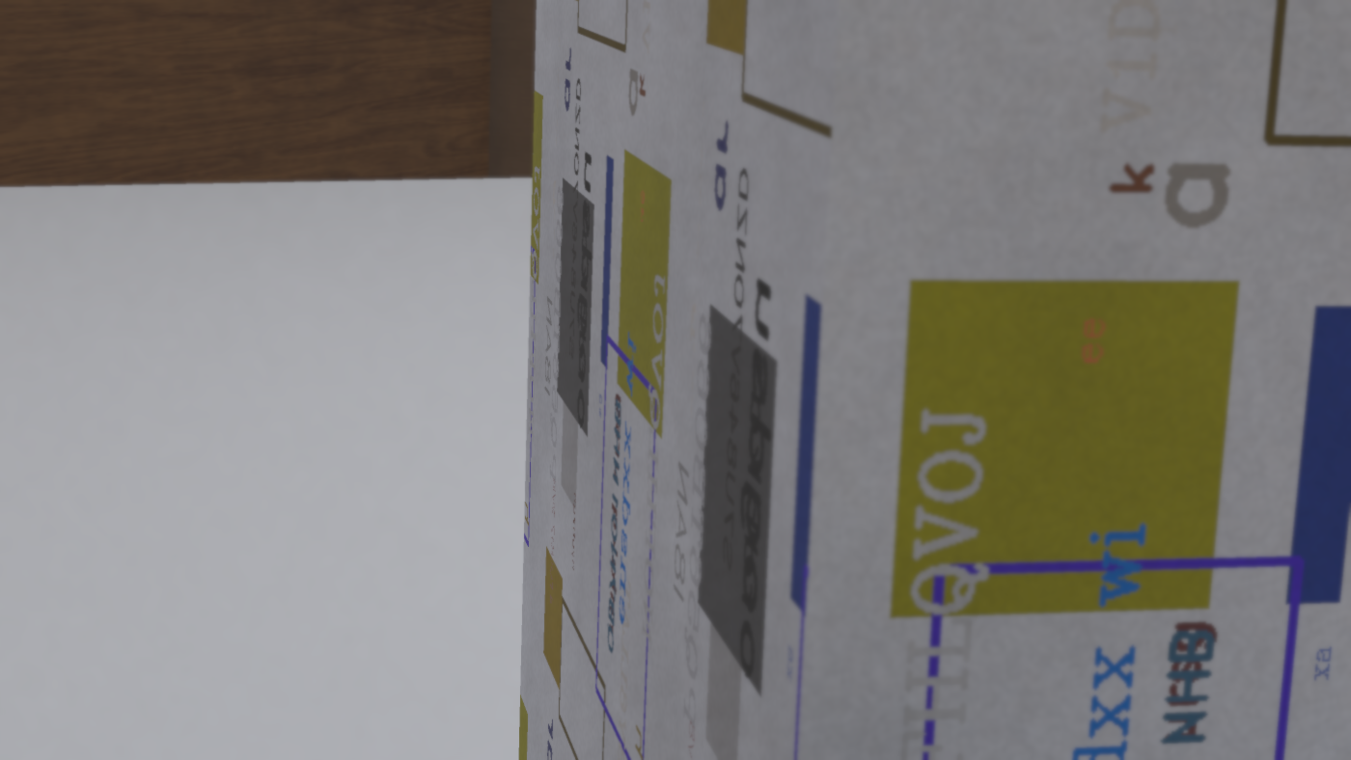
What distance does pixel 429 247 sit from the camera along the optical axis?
109.2 centimetres

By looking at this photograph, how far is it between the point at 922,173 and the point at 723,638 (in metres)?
0.058

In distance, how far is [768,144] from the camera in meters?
0.197

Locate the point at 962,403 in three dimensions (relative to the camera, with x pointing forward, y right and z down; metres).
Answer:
(0.184, 0.024, 0.002)

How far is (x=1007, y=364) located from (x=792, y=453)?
20 millimetres

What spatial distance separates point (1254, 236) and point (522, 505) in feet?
1.519

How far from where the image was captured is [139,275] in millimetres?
985

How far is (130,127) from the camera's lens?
3.199 metres

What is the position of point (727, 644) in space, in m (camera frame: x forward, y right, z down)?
(0.214, 0.005, 0.026)

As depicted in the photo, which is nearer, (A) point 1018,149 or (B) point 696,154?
(A) point 1018,149

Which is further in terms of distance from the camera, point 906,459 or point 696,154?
point 696,154

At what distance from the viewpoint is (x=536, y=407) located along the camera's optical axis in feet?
1.126

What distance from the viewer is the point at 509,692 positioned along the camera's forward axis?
487mm

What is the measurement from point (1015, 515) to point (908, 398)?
0.047 feet

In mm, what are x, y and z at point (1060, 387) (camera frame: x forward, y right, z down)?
(185, 32, 1)

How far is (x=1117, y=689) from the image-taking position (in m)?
0.192

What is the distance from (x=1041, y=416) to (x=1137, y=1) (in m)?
0.035

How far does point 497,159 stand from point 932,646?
3.982 metres

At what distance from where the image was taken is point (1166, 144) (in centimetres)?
18.2

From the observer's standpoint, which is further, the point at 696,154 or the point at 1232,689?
the point at 696,154

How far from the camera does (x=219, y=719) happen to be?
465mm
